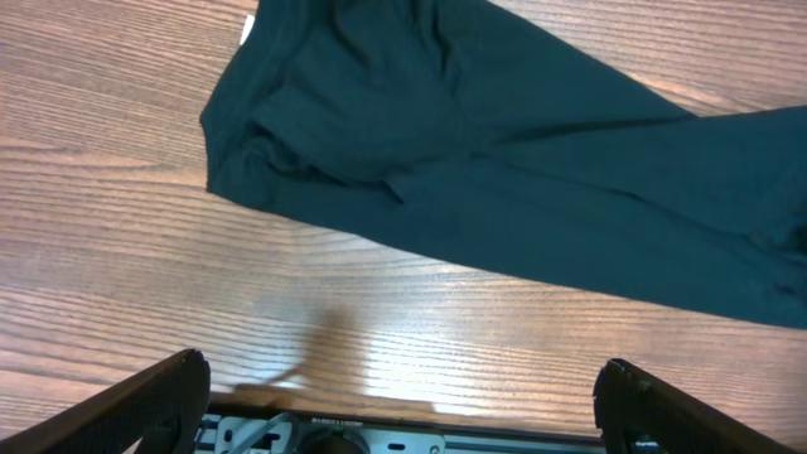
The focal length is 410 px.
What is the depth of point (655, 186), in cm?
40.0
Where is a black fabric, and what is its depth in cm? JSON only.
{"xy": [419, 128], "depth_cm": 36.7}
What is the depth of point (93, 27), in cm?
32.8
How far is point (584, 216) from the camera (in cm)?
40.0
